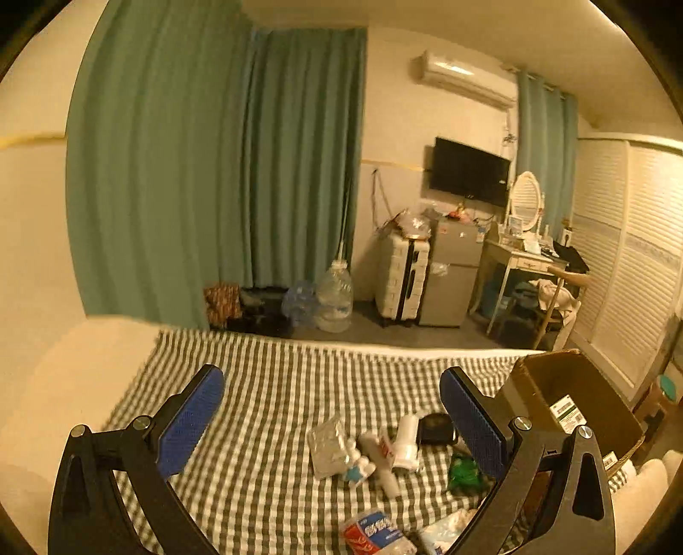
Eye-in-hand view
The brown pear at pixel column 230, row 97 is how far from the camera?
Brown pear not visible.
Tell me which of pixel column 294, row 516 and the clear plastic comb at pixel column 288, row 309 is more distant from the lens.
No clear plastic comb in view.
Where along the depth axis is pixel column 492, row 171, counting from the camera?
1652 millimeters.
